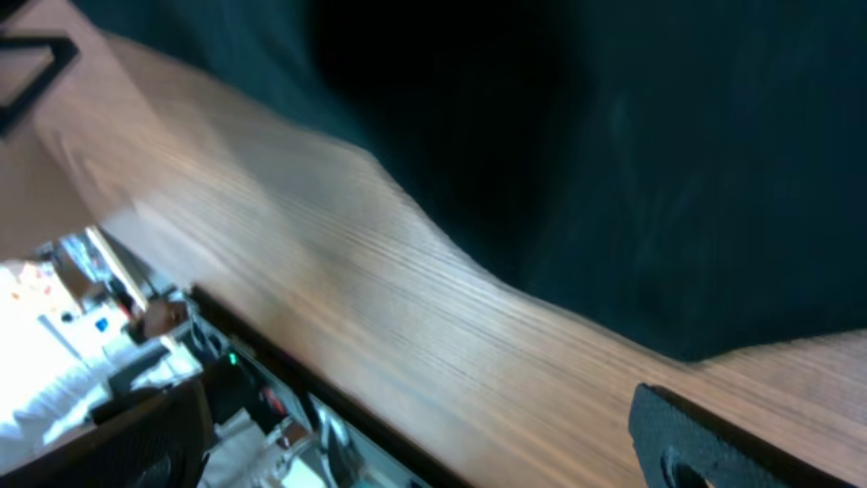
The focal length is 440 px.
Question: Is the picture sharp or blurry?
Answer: Rather blurry overall.

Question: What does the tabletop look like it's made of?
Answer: It seems to be wood, or a surface with a wood-grain finish.

Question: Operator question: how far should I jog the arm left/right and up/down to center on the black fabric located at (608,161) (cm)?
Answer: Right: 5.1 cm, then up: 4.0 cm

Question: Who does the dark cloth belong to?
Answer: Can't tell from the photo.

